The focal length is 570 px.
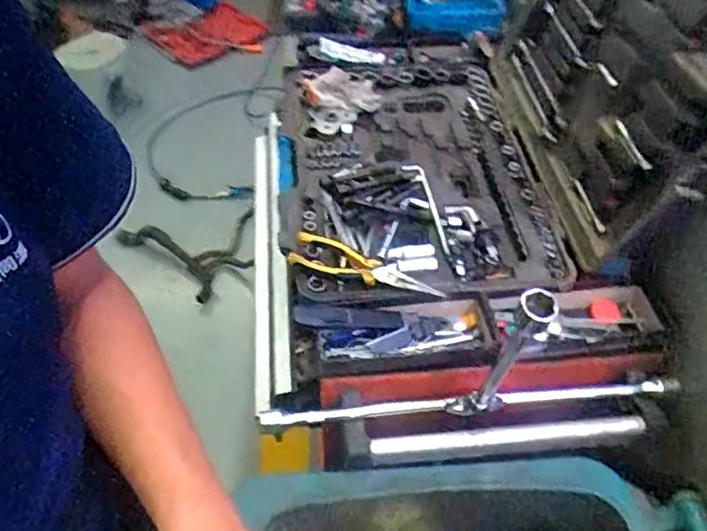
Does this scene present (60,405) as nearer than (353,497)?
Yes

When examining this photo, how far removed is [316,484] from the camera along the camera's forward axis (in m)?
0.638

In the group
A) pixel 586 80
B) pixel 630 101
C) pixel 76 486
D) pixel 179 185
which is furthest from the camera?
pixel 179 185

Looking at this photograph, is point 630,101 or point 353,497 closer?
point 353,497

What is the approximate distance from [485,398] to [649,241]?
0.271 meters

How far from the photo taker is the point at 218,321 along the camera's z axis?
181.3 cm

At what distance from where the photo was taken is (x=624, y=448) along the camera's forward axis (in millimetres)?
664

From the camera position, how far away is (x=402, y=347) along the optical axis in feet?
2.254

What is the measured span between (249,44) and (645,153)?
2147 mm

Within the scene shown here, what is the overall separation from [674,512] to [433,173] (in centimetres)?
51.1

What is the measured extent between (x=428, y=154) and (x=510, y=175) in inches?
4.99

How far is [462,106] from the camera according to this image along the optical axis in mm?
960

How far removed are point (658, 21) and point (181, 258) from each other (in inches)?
61.60

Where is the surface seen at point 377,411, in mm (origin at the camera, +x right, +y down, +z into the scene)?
(28, 170, 666)

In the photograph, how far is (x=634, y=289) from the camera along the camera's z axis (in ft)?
2.310

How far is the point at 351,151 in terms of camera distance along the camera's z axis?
2.790 ft

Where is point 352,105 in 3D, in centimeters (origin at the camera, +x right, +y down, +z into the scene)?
(-0.2, -25.3, 90.6)

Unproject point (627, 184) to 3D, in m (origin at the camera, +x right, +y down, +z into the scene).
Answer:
(0.336, -0.099, 0.704)

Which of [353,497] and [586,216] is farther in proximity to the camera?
[586,216]

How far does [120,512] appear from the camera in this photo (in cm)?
41.8

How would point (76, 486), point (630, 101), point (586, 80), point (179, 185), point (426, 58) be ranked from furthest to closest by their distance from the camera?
point (179, 185)
point (426, 58)
point (586, 80)
point (630, 101)
point (76, 486)

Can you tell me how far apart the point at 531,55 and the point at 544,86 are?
0.081 m

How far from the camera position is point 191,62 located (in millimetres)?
2548
